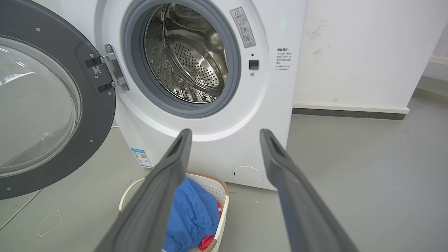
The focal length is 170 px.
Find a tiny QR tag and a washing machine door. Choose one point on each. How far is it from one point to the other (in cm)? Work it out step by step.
Tiny QR tag: at (97, 70), depth ≈ 47.4 cm
Washing machine door: at (99, 112), depth ≈ 50.5 cm
Gap across the image ≈ 11.5 cm
Depth gap = 50.5 − 47.4 = 3.1 cm
Straight-line distance = √(gap across the image² + depth gap²) = √(11.5² + 3.1²) = 11.9 cm
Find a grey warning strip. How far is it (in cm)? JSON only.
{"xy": [243, 27], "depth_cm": 36.9}
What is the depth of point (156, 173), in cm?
7.8
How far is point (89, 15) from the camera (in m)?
0.432
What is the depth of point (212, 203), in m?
0.557
